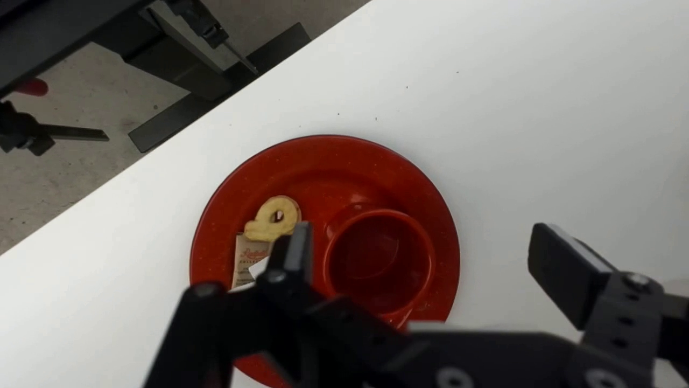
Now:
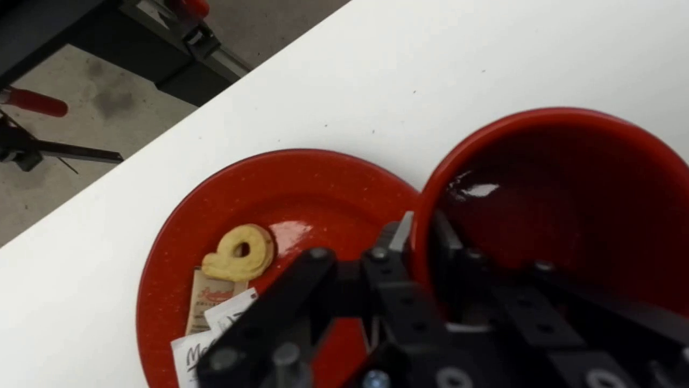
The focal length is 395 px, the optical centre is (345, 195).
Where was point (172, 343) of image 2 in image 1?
hidden
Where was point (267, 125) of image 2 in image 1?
[290, 113]
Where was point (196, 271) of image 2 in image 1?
[237, 237]
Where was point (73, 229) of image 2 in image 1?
[114, 208]
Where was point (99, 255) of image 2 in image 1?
[142, 229]
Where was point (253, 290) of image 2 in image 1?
hidden
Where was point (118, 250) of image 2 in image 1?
[160, 224]
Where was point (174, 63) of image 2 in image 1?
[146, 38]
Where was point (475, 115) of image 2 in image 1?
[452, 105]
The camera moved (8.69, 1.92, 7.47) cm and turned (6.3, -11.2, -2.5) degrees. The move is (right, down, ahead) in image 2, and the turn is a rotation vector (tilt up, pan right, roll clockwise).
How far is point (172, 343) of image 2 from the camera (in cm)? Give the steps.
In image 1: hidden, so can't triangulate
Depth by eye ≈ 31.3 cm
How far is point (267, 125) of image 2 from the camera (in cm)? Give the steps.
In image 1: (290, 113)
Lens distortion: small
Without the rotation = (290, 113) rotated by (-6.3, 11.2, 2.5) degrees = (371, 157)
Parallax in x = 371 - 267 = 104 px
Pixels from centre = 371 - 345 = 26 px
Depth = (focal length * move right - pixels from centre * move ahead) / parallax = (395 * 8.69 - 26 * 7.47) / 104 = (3432.55 - 194.22) / 104 = 3238.33 / 104 = 31.1 cm
